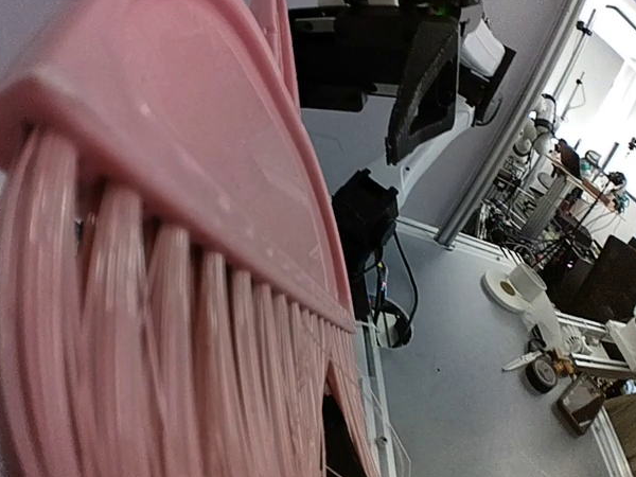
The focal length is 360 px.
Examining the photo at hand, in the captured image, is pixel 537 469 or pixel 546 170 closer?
pixel 537 469

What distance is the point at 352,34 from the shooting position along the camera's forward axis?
0.18m

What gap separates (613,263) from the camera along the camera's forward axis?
37.11 inches

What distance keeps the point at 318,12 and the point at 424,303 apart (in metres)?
0.48

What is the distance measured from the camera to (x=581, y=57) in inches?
100.18

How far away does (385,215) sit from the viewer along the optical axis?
452 millimetres

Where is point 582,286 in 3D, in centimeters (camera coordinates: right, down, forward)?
(90.9, 17.2, 100.7)

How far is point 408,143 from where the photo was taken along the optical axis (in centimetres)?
16.0

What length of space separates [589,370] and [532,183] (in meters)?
3.25

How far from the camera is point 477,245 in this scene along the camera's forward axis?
81.8 cm

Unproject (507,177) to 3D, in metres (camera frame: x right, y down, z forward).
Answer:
(1.400, -0.441, 2.395)

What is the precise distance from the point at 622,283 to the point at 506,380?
86.6cm

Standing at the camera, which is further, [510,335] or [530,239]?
[530,239]

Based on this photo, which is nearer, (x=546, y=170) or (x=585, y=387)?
(x=585, y=387)

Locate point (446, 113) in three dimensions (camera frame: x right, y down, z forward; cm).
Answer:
(7.0, -6.7, 17.9)

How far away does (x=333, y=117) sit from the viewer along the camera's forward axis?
1.976 ft

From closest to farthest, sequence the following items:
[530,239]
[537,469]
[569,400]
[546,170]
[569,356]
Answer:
[537,469] < [569,400] < [569,356] < [530,239] < [546,170]

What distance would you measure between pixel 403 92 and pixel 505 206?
327.0 centimetres

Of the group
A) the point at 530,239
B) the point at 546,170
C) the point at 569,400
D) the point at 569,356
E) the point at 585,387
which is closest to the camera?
the point at 569,400

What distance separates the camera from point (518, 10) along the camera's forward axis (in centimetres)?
48.0

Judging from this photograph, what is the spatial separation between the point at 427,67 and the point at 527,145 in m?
2.32

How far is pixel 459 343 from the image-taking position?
51.7 cm

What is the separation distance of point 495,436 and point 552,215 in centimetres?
300.6
